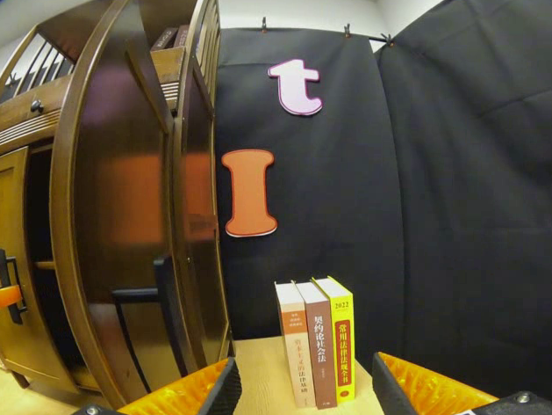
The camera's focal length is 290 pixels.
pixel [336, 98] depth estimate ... 99.5 cm
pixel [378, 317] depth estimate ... 90.6 cm
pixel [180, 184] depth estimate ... 38.0 cm
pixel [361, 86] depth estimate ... 101.7 cm
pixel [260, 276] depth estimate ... 90.4 cm
